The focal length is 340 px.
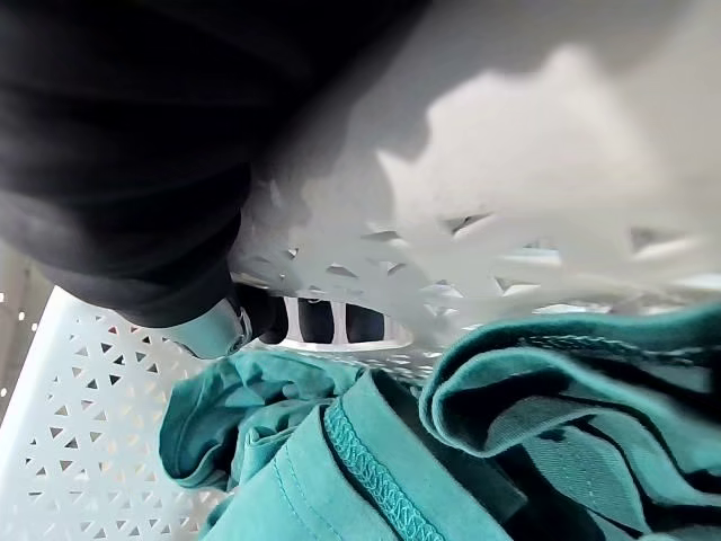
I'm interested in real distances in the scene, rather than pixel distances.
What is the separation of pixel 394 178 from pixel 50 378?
192 millimetres

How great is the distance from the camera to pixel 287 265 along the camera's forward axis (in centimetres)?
8.5

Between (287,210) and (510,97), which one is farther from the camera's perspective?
(287,210)

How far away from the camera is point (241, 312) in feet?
0.344

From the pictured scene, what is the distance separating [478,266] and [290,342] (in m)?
0.078

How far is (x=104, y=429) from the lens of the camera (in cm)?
17.9

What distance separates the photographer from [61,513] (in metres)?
0.164

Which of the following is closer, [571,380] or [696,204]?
[696,204]

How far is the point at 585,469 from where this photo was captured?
85 millimetres

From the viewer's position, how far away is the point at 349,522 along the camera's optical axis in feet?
0.317

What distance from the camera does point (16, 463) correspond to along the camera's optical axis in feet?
0.500

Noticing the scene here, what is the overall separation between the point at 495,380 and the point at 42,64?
86 millimetres

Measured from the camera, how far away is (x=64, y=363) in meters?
0.164

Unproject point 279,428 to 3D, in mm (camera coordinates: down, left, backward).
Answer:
(72, 36, -170)

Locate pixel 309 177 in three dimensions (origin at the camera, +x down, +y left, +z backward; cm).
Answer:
(-2.0, 0.8, -6.4)

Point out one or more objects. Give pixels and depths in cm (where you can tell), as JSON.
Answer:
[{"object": "teal garment", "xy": [451, 451]}, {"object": "basket wall", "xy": [506, 168], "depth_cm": 4.7}]

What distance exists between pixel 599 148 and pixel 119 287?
0.267 ft

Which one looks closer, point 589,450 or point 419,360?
point 589,450
